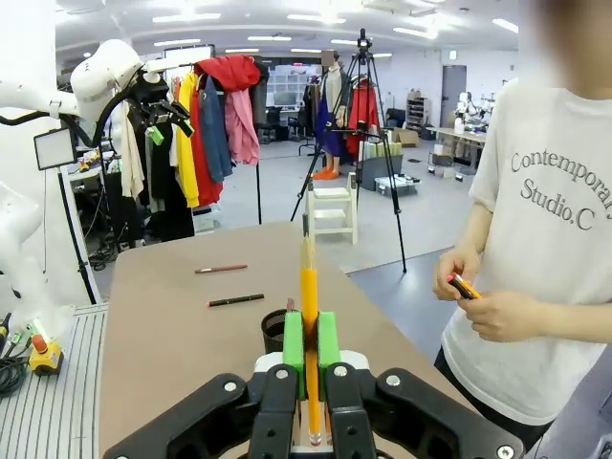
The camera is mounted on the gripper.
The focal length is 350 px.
Prompt: How far off is the spot at pixel <468, 20> from whoever took this picture?
Response: 171.8 inches

Prompt: If I drew a straight line from the spot at pixel <245, 93> to the spot at pixel <412, 63>, how long would it be?
Response: 199.9 inches

Prompt: How far apart, point to point, are the spot at pixel <530, 313> and the spot at pixel <120, 408>?
Response: 26.0 inches

Prompt: Given the spot at pixel <245, 93> and the spot at pixel <585, 113>, return the one closer to the camera.
Response: the spot at pixel <585, 113>

Prompt: How far is the spot at pixel <120, 408> from where the picture was taken?
Response: 19.3 inches

Prompt: In terms of depth, which comes first from the camera: the spot at pixel <232, 260> or the spot at pixel <412, 63>?
Response: the spot at pixel <232, 260>

Prompt: Depth of the spot at pixel <530, 313> from the viewer?
Response: 15.4 inches

